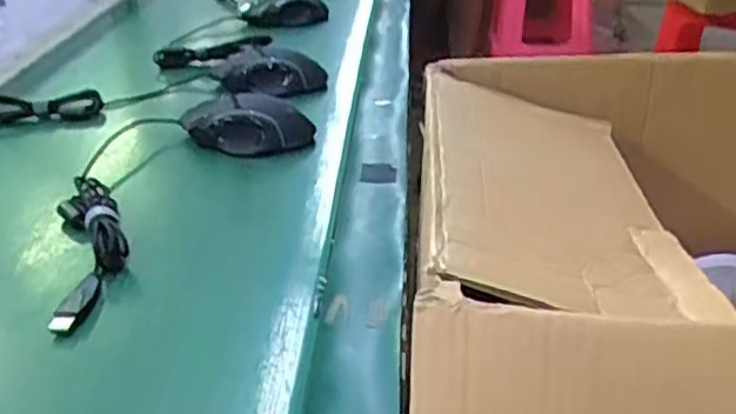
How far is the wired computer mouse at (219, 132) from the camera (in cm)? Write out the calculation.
Edges: (47, 328), (310, 120)
Actual size: about 25.8 cm
Apparent size = sqrt((310 - 47)^2 + (328 - 120)^2) = 335 px
Focal length: about 770 px
Depth = focal length * actual size / apparent size = 770 * 25.8 / 335 = 59.3 cm
